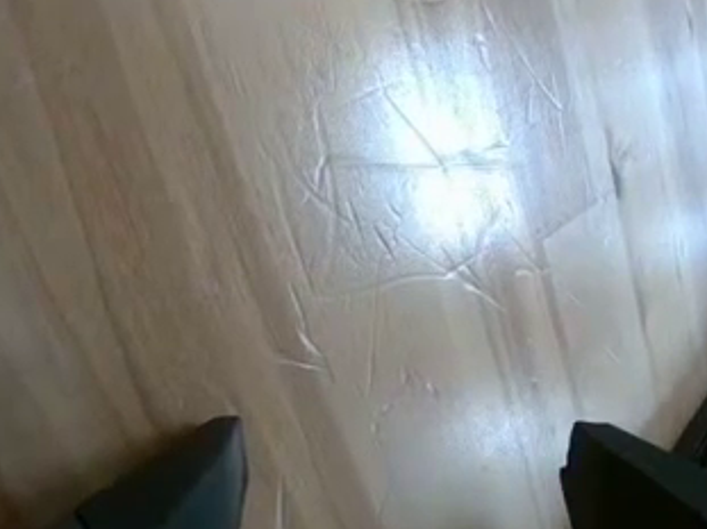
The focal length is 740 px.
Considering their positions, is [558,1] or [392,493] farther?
[558,1]

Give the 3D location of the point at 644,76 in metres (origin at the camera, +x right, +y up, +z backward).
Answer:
(0.084, 0.054, -0.219)

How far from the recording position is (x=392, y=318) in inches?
5.27

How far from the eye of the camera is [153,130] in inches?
4.01

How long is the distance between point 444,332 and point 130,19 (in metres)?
0.080

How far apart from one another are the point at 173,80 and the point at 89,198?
0.022 m

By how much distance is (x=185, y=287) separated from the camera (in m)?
0.103

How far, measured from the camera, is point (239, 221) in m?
0.111

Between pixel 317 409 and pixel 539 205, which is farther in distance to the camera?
pixel 539 205

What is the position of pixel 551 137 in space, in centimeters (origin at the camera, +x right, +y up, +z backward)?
(4.7, 3.0, -17.9)

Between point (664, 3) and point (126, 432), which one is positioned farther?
point (664, 3)

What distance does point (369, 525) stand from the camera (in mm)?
126

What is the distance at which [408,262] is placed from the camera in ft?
0.454

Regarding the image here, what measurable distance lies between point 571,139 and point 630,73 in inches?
1.67

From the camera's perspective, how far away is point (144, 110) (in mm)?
101

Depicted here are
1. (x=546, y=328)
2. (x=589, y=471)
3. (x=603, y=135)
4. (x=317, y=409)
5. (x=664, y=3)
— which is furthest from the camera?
(x=664, y=3)

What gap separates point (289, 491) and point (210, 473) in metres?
0.032

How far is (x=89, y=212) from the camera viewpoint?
9.4 centimetres

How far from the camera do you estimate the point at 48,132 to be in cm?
9.1

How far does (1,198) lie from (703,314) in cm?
22.4

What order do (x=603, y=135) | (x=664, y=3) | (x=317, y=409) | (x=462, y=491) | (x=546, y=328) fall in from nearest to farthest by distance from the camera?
(x=317, y=409), (x=462, y=491), (x=546, y=328), (x=603, y=135), (x=664, y=3)

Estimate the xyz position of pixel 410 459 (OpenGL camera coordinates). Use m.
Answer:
(0.011, -0.036, -0.135)
